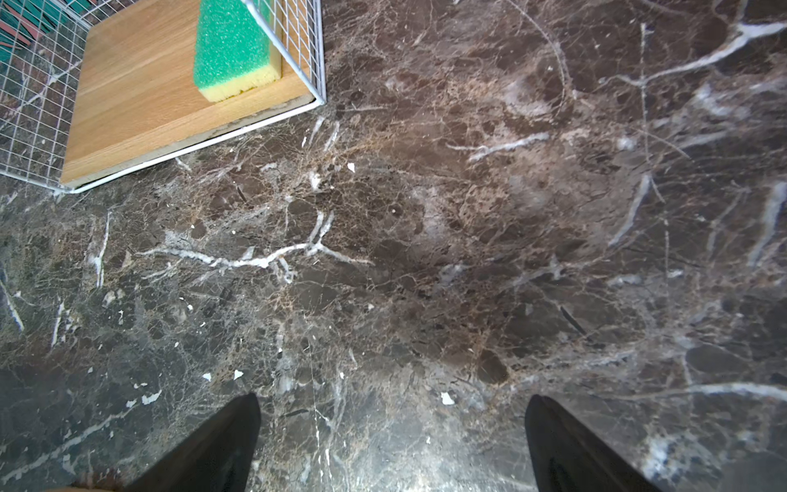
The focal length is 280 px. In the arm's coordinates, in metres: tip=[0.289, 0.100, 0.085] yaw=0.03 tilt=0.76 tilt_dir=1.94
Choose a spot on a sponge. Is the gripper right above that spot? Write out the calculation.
Sponge: at (239, 58)
Where the gripper would land: (426, 375)
Error right in the image: about -0.127 m
Error up in the image: about 0.213 m
Image right, in the arm's axes = (cos(yaw), sin(yaw)) = (cos(0.03), sin(0.03)) = (1.000, 0.030)
Image up, in the arm's axes = (-sin(yaw), cos(yaw)) = (-0.030, 1.000)
Move = error right * image right + error up * image up = -0.127 * (1.000, 0.030) + 0.213 * (-0.030, 1.000) = (-0.133, 0.209) m
New position = tip + move = (0.289, 0.100) + (-0.133, 0.209) = (0.156, 0.309) m
Length of the move = sqrt((-0.133)^2 + 0.209^2) = 0.248 m
Lined up (within 0.02 m)? 0.248 >= 0.02, so no
